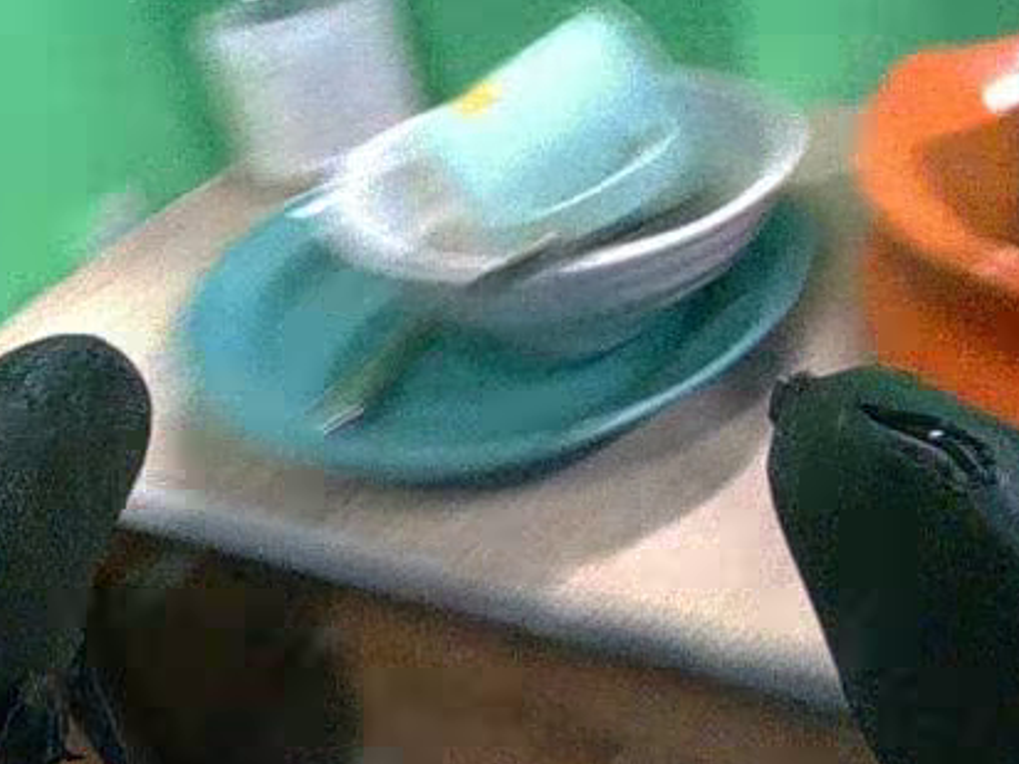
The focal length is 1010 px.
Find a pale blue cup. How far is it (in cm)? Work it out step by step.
Position in the image: (565, 144)
Opposite edges: (468, 214), (661, 85)
Size in pixels = sqrt((661 - 468)^2 + (214 - 85)^2) = 232 px
Real size: about 7.2 cm
Depth = focal length * real size / size in pixels = 1010 * 7.2 / 232 = 31.3 cm
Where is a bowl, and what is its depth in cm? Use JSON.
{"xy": [389, 218], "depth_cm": 34.3}
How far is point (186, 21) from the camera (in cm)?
55.0
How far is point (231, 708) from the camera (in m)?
0.823
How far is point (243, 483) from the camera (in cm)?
34.2
